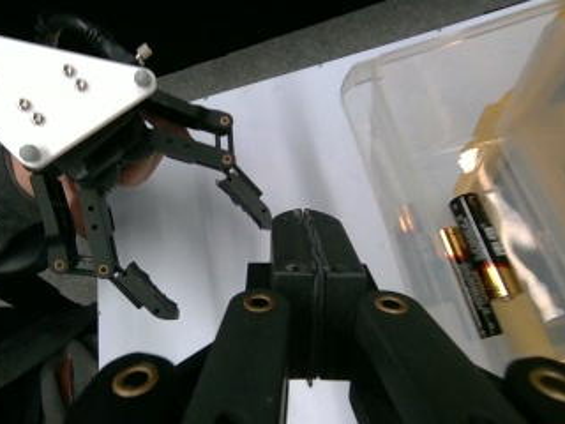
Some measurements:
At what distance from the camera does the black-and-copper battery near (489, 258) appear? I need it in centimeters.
16.6 centimeters
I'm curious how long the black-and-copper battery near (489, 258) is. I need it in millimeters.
50 millimeters
